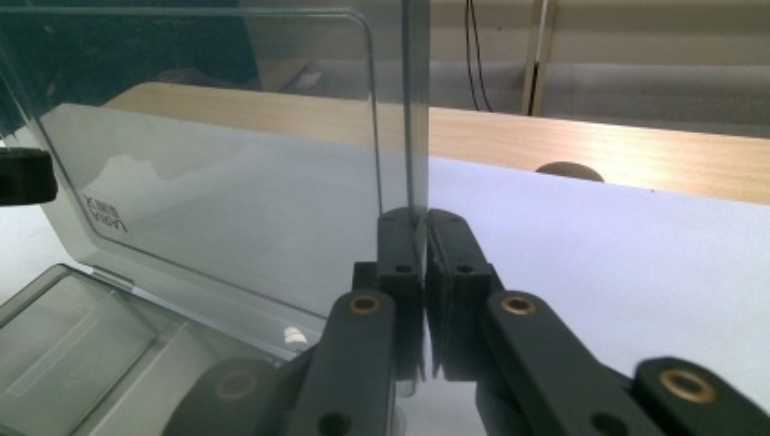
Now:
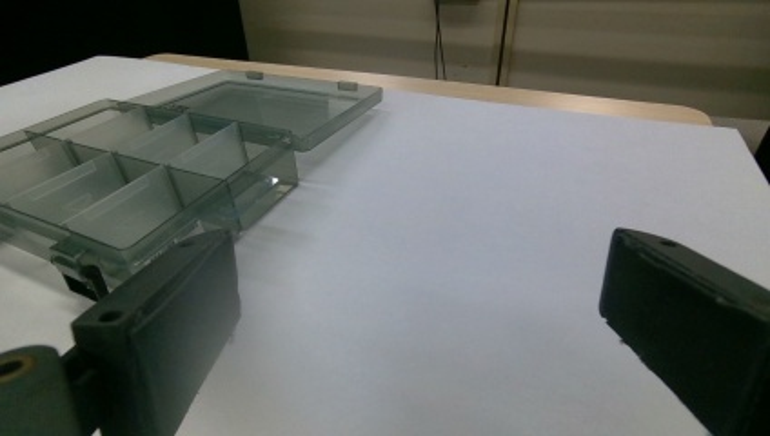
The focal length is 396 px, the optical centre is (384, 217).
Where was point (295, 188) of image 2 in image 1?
out of view
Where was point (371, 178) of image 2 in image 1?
out of view
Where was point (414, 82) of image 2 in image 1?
[498, 125]
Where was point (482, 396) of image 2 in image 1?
out of view
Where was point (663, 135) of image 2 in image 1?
out of view
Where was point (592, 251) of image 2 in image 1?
out of view
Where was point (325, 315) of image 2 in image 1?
out of view
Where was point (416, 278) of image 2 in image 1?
out of view
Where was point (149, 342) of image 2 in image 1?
on the gripper
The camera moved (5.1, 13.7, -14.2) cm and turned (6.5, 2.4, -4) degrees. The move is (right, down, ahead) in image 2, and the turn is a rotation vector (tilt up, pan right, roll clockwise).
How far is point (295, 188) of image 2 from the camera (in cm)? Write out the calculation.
Match in image 1: out of view, so can't triangulate
Depth ≈ 28.1 cm
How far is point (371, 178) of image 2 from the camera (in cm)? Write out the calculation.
Match in image 1: out of view, so can't triangulate
Depth ≈ 28.6 cm
